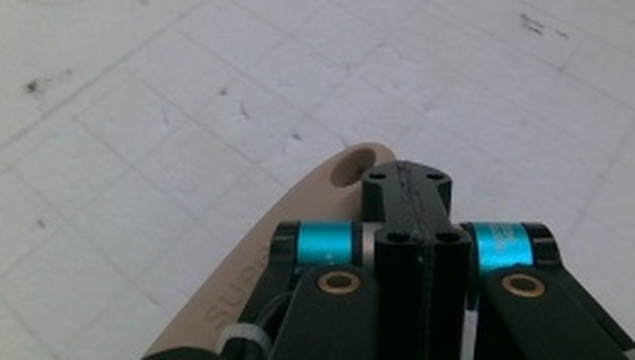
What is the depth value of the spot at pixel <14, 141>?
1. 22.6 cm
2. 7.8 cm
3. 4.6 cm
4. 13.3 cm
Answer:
4
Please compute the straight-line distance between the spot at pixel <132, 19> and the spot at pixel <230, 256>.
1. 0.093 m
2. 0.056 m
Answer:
1
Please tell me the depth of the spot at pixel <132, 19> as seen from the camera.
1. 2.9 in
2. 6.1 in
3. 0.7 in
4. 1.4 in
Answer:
2
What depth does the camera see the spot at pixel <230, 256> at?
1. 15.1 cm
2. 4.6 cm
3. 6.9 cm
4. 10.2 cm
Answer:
4
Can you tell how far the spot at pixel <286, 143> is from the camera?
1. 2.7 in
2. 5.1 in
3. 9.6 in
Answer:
2
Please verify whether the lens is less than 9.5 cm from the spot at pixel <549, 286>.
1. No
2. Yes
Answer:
2
